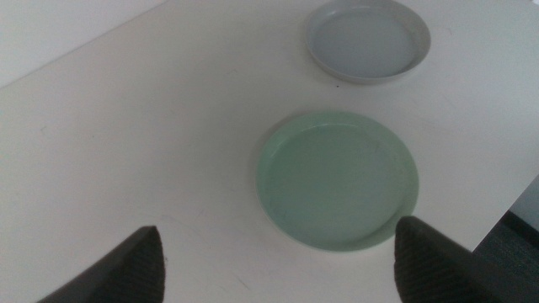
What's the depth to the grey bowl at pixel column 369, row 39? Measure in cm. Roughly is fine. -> approximately 64 cm
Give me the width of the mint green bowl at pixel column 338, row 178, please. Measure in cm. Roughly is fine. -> approximately 20 cm
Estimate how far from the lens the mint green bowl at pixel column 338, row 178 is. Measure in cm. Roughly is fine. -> approximately 48 cm
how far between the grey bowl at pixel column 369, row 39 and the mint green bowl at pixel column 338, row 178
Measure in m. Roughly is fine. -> approximately 0.29 m
